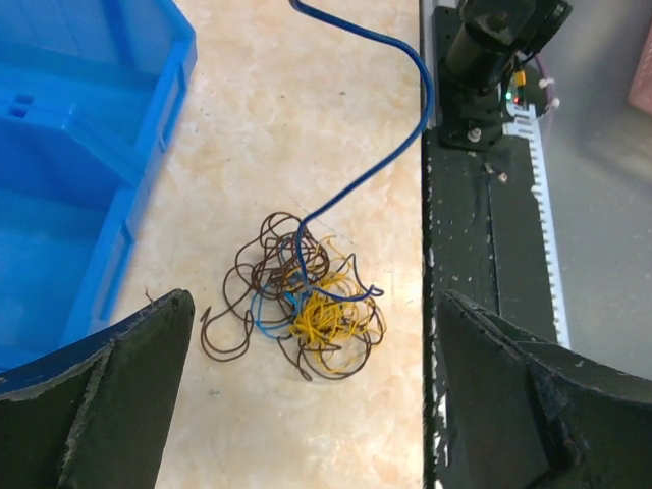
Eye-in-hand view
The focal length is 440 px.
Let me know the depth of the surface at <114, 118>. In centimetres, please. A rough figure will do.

40 centimeters

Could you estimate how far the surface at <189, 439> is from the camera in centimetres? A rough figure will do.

32 centimeters

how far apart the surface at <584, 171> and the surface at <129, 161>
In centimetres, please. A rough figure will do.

45 centimeters

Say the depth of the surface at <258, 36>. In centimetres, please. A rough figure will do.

47 centimeters

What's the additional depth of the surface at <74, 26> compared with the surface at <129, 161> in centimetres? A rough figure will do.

7 centimeters

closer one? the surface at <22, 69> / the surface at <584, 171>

the surface at <22, 69>

